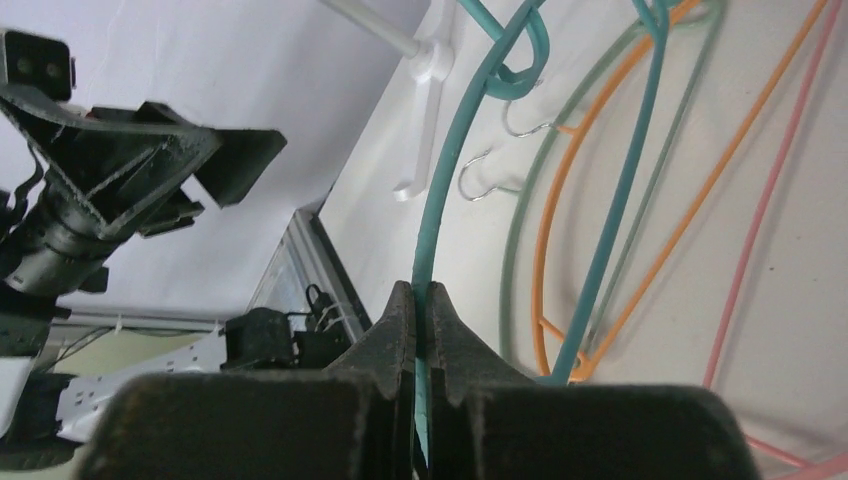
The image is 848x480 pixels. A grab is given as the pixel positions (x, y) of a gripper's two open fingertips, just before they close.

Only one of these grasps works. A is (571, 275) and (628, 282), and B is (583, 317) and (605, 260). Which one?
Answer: A

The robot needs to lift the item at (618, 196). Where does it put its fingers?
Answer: [[581, 256], [627, 265]]

